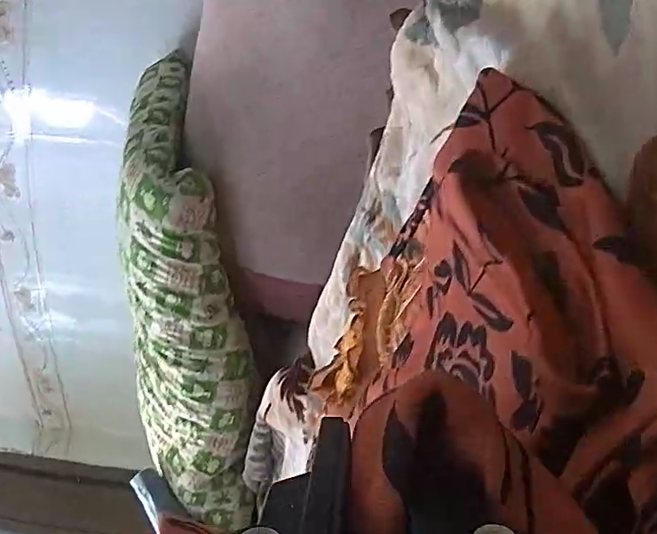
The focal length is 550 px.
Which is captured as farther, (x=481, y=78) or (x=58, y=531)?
(x=58, y=531)

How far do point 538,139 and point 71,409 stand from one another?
139.2 centimetres

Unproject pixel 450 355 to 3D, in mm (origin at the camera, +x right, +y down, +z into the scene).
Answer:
(51, 37, 223)

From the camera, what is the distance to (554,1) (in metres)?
0.227

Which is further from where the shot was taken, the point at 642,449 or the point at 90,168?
the point at 90,168

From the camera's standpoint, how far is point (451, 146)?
230 mm

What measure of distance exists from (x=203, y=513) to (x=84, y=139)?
0.620 metres

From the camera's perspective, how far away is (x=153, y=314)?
61.2cm

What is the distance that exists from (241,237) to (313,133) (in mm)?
155

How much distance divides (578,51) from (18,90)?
861 mm

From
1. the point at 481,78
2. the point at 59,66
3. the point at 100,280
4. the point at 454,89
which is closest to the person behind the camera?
the point at 481,78

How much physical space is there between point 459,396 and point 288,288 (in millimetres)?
533

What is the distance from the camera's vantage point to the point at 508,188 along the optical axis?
0.691ft

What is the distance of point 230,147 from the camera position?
56.3cm

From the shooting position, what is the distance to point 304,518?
86 mm

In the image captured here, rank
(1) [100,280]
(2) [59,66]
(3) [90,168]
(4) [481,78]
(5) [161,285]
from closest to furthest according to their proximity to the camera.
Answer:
1. (4) [481,78]
2. (5) [161,285]
3. (2) [59,66]
4. (3) [90,168]
5. (1) [100,280]

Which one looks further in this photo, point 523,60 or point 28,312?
point 28,312

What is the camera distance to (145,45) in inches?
29.46

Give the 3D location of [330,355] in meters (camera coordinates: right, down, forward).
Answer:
(0.002, 0.089, 0.546)

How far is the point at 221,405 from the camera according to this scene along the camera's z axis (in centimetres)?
65.4

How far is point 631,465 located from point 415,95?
1.014ft

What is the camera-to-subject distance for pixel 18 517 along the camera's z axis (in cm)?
115.5

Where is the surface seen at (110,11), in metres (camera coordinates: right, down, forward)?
(-0.328, -0.379, 0.707)
